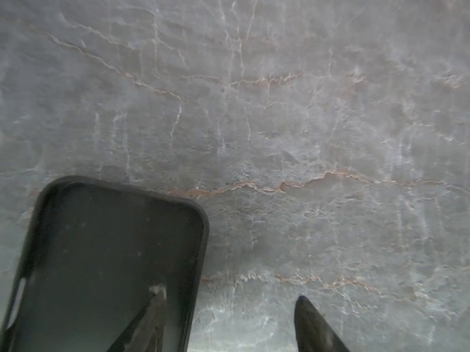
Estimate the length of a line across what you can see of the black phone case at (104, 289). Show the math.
Physical size ≈ 7.9 cm
Edges: (16, 273), (194, 306)
Apparent size = sqrt((194 - 16)^2 + (306 - 273)^2) = 181 px
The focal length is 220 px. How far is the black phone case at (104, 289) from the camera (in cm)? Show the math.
Distance from the camera = focal length * physical size / apparent size = 220 * 7.9 / 181 = 9.6 cm
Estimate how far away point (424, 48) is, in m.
0.156
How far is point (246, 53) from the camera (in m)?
0.125
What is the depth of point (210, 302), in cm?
11.4
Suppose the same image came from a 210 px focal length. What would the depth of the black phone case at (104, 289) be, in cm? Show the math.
Distance from the camera = focal length * physical size / apparent size = 210 * 7.9 / 181 = 9.2 cm
